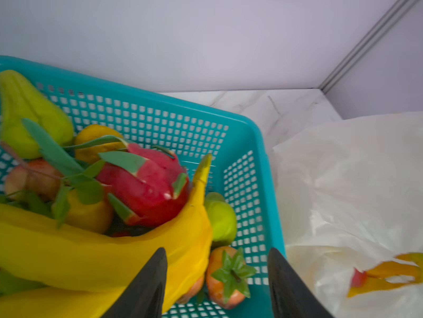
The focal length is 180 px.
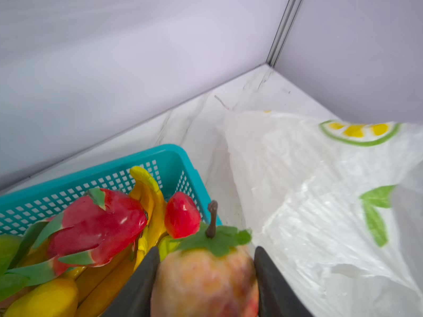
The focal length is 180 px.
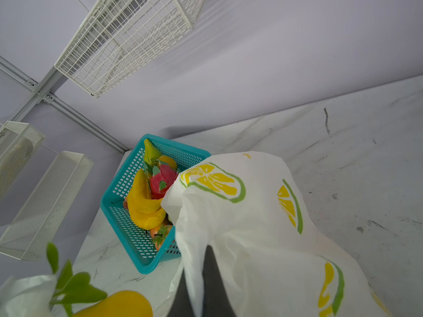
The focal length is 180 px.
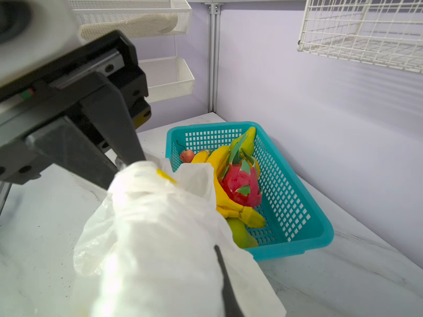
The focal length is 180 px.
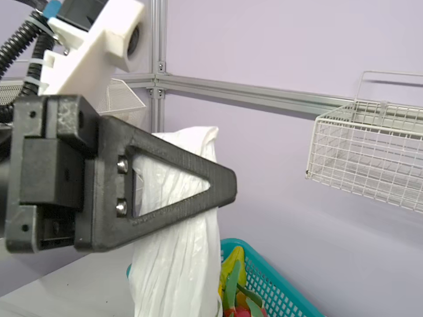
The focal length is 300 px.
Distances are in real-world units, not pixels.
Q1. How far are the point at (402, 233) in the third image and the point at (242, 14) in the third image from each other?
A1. 415 mm

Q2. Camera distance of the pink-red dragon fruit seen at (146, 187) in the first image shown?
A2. 200 mm

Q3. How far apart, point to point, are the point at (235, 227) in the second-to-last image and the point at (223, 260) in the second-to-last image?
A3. 245 mm

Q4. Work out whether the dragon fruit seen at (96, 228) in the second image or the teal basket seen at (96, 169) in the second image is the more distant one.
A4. the teal basket

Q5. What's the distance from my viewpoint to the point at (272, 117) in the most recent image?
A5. 637 mm

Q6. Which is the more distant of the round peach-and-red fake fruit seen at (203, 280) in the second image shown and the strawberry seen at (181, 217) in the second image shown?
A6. the strawberry

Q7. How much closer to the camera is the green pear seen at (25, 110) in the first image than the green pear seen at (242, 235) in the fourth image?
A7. 104 mm

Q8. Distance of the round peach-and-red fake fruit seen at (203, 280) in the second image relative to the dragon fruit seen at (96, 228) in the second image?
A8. 205 mm

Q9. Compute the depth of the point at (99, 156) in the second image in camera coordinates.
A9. 391 mm

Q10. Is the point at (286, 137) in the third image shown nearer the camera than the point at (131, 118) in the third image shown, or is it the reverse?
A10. the point at (286, 137) in the third image shown

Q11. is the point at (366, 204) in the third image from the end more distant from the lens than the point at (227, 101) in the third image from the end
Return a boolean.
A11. false

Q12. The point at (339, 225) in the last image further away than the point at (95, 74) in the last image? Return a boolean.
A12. true

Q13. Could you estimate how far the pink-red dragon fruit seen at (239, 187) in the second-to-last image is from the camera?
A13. 353 mm

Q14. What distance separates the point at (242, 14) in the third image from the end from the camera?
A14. 336 mm

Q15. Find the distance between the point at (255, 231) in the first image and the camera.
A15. 228 mm

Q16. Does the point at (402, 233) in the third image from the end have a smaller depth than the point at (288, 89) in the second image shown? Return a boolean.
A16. true

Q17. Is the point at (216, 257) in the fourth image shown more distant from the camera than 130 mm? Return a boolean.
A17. false

